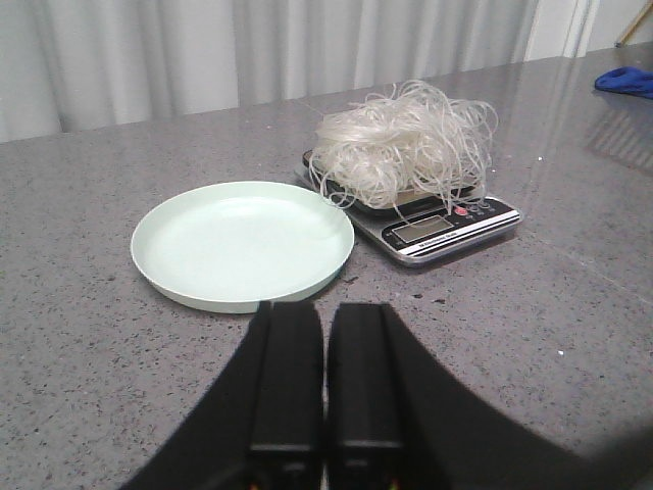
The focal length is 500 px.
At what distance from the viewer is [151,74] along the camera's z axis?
703 millimetres

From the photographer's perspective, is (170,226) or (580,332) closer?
(580,332)

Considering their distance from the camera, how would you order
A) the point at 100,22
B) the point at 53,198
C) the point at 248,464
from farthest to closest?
the point at 100,22 > the point at 53,198 > the point at 248,464

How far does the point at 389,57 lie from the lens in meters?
0.899

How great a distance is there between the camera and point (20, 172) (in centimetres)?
55.6

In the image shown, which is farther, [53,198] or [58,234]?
[53,198]

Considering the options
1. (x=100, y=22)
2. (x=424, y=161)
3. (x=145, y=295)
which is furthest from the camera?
(x=100, y=22)

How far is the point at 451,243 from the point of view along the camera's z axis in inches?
16.42

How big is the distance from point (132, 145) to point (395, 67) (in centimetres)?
50.1

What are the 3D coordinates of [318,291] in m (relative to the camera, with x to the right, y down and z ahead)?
(-0.007, 0.054, 0.388)

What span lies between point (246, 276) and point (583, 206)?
356mm

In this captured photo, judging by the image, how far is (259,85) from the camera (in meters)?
0.797

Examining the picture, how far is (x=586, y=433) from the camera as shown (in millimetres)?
288

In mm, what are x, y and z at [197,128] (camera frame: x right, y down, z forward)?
(-179, -130, 690)

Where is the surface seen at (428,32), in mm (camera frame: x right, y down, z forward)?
(179, -338, 896)

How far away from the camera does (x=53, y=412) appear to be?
0.290m

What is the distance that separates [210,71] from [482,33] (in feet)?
1.774

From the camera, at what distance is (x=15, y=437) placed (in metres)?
0.276

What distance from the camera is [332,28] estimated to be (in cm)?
81.5

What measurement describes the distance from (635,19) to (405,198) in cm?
110.9

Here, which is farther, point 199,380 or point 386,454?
point 199,380

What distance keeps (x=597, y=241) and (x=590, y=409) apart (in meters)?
0.208

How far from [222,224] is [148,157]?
193 mm
